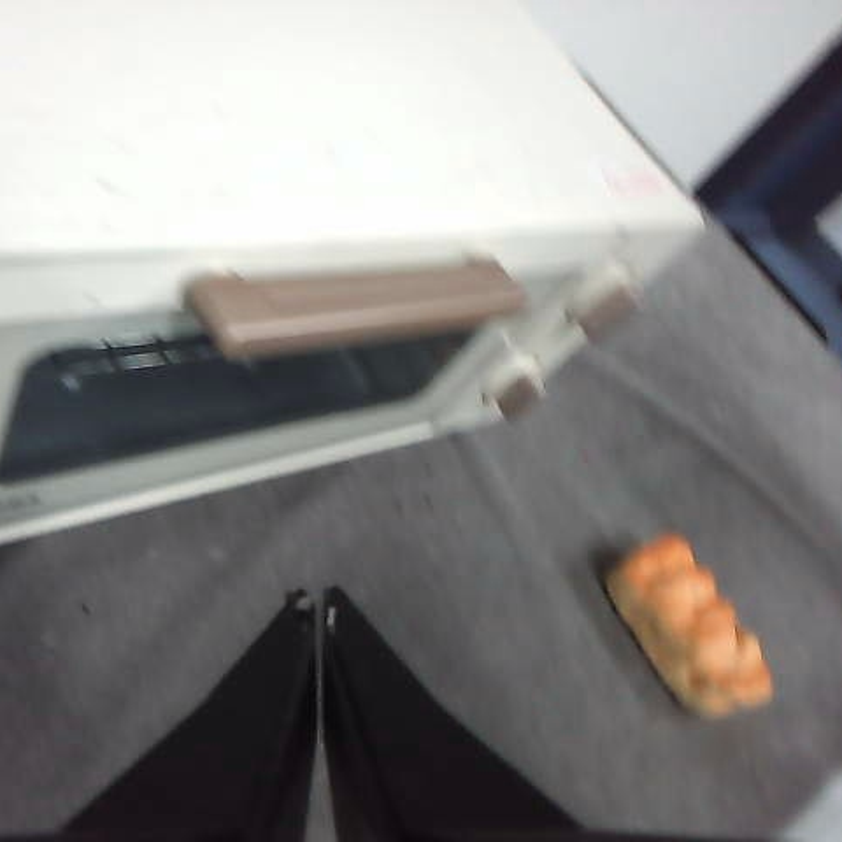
- the orange-golden bread at (690, 623) physical width: 5.7 centimetres.
- the table at (185, 579) compared to the orange-golden bread at (690, 623), nearer: The table.
